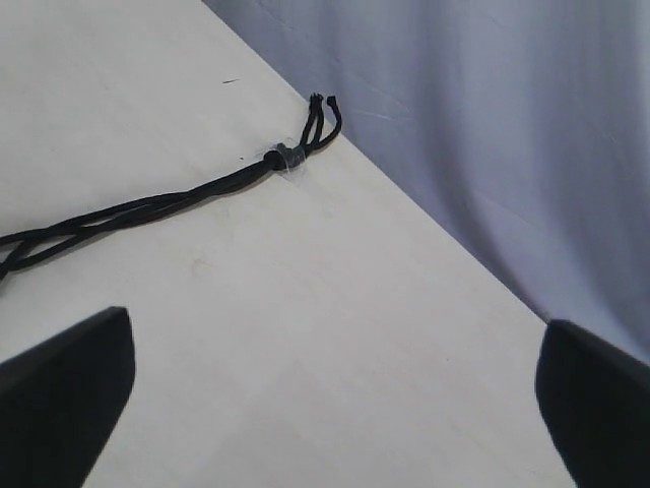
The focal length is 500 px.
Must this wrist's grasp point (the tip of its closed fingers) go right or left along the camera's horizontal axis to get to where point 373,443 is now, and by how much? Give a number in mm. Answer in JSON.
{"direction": "right", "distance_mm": 39}

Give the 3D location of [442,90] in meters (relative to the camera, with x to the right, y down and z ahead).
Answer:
(0.150, -0.170, 0.640)

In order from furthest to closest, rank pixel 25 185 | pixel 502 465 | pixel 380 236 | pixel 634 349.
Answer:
pixel 634 349 → pixel 380 236 → pixel 502 465 → pixel 25 185

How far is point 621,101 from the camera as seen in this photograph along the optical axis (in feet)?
1.851

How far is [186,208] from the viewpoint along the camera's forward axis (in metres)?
0.460

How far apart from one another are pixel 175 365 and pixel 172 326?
0.031 meters

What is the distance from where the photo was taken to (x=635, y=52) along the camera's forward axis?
0.537 metres

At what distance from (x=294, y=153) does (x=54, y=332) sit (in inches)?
11.17

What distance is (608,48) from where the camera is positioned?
0.549 metres

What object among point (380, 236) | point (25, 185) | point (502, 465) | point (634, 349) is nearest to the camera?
point (25, 185)

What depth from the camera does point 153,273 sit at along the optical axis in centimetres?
41.3

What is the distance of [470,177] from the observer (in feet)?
2.206

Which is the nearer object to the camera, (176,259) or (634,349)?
(176,259)

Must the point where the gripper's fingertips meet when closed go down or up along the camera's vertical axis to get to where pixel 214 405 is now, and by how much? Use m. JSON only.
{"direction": "down", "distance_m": 0.103}

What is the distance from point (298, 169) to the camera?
0.553 meters

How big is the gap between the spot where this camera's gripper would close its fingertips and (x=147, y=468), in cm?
28.1

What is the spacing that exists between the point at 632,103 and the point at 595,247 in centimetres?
19.0

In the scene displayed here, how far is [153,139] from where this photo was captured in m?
0.485

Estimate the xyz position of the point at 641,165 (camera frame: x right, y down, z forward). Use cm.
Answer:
(36.4, -6.8, 58.0)

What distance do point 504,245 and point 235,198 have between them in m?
0.396

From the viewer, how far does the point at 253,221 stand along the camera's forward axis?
48.7 cm

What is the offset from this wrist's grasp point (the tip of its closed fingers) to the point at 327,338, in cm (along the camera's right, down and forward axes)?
(0.1, 7.0, 33.5)

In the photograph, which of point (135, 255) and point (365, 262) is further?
point (365, 262)

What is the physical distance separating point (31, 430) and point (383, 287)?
44.9cm

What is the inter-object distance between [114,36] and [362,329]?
0.400m

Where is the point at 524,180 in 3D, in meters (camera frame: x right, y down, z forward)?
(0.258, -0.056, 0.649)

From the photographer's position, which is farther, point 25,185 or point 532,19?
point 532,19
